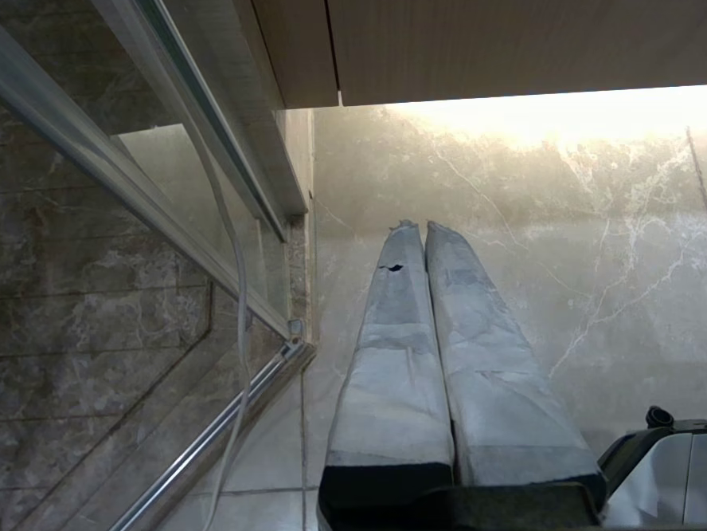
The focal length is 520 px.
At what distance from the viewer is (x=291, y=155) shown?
581 mm

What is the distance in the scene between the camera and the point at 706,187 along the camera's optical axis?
2.365ft

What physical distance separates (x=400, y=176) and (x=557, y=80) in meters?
0.28

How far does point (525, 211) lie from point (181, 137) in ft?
1.73

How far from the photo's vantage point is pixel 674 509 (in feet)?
1.27

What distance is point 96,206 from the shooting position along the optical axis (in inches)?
29.67

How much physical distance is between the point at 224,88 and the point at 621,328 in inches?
22.58

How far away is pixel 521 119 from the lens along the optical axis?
0.78 m

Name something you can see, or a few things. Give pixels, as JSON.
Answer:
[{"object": "thin white cord", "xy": [241, 290]}]

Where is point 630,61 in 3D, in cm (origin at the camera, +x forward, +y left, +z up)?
(50.7, -28.3, 20.8)

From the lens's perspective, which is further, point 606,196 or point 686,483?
point 606,196

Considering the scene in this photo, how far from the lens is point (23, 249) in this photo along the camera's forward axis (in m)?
0.74

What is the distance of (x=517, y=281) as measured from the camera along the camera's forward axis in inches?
27.55

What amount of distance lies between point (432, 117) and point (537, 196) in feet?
0.66

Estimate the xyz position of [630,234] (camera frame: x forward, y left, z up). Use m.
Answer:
(0.708, -0.394, 0.043)

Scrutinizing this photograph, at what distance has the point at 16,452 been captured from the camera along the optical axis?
2.116 ft

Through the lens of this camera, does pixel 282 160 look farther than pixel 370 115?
No

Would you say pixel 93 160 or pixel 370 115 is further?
pixel 370 115
